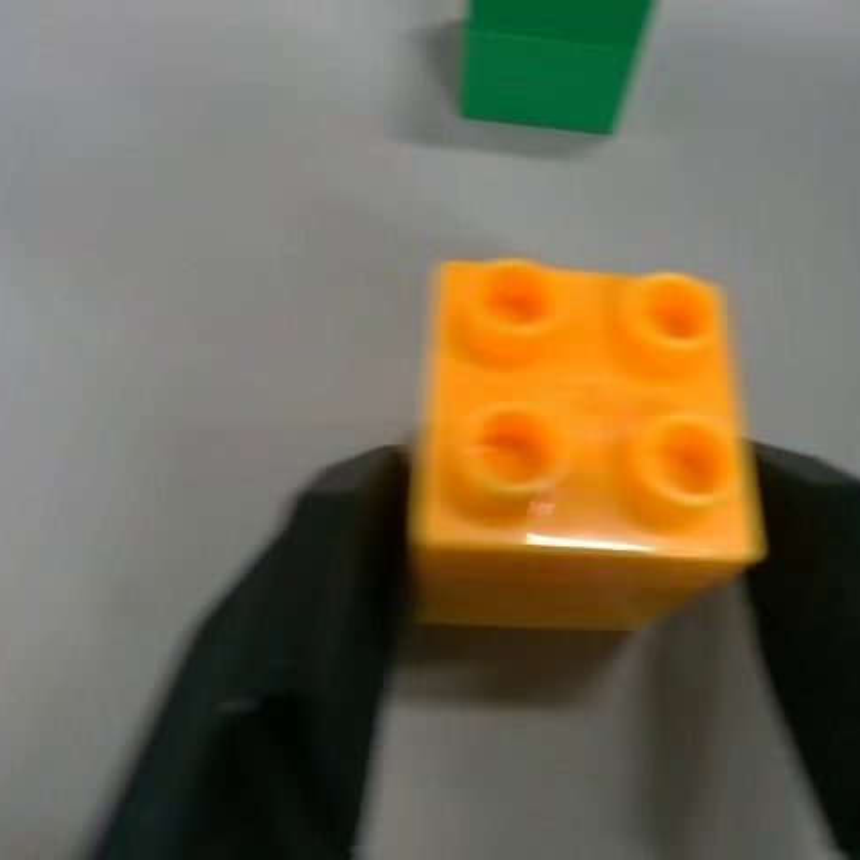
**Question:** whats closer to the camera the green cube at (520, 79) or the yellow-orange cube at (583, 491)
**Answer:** the yellow-orange cube

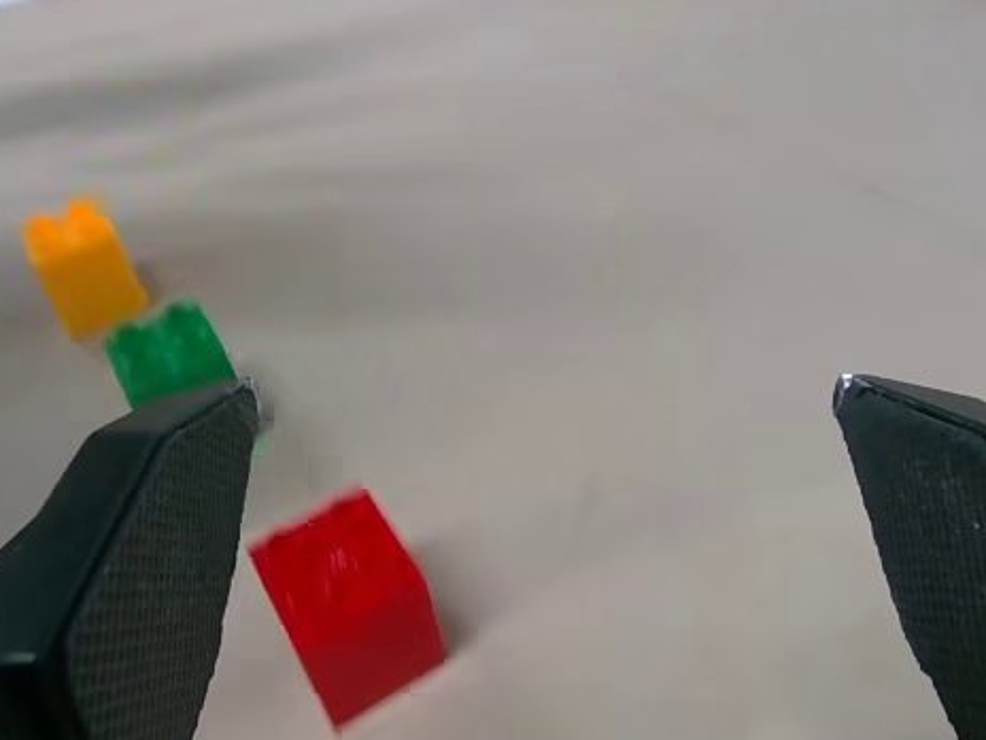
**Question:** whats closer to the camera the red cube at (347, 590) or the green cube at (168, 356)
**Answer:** the red cube

